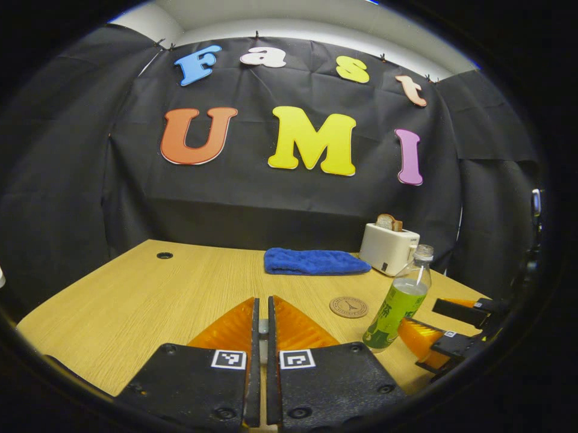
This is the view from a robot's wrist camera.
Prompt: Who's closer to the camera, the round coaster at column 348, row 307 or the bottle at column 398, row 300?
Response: the bottle

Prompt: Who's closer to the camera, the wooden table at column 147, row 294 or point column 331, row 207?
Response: the wooden table at column 147, row 294

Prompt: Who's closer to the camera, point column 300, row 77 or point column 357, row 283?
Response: point column 357, row 283

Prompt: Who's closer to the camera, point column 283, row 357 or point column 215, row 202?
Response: point column 283, row 357

